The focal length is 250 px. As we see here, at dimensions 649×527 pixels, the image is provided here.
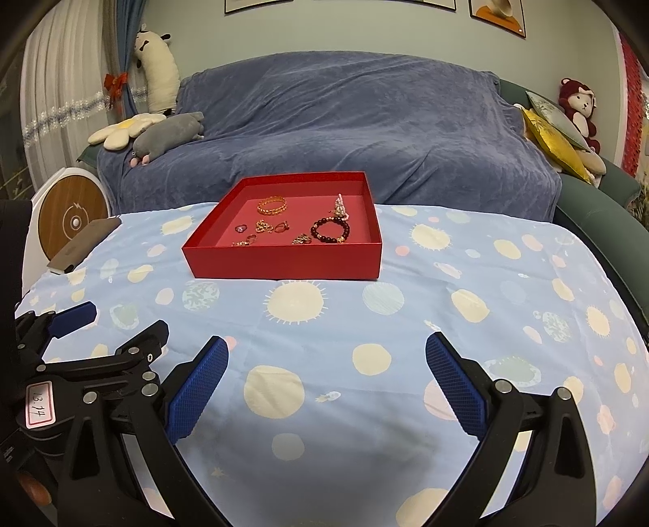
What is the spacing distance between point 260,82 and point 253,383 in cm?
150.0

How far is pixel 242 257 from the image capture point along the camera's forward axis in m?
0.275

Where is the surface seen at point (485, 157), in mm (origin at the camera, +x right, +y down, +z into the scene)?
(630, -413, 767)

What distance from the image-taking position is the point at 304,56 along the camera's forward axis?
1.086 m

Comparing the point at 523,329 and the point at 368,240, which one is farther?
the point at 368,240

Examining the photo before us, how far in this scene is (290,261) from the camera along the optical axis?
10.84 inches

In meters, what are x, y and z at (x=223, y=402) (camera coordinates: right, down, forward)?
(-0.086, 0.118, 0.175)

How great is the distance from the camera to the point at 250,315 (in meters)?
0.253

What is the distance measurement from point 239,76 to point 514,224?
5.175 feet

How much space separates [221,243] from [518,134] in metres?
1.495

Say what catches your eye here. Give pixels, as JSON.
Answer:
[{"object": "small rings", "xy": [260, 229]}, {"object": "dark bead bracelet", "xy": [331, 230]}, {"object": "gold bangle", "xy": [273, 205]}]

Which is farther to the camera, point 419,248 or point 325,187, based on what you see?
point 325,187

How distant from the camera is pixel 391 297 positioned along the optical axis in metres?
0.267

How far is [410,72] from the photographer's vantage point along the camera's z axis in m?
1.020

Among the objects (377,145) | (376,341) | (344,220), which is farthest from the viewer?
(377,145)

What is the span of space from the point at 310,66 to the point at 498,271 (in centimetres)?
137.8

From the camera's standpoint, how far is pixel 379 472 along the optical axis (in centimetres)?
12.9

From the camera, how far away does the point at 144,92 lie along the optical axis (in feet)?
4.035
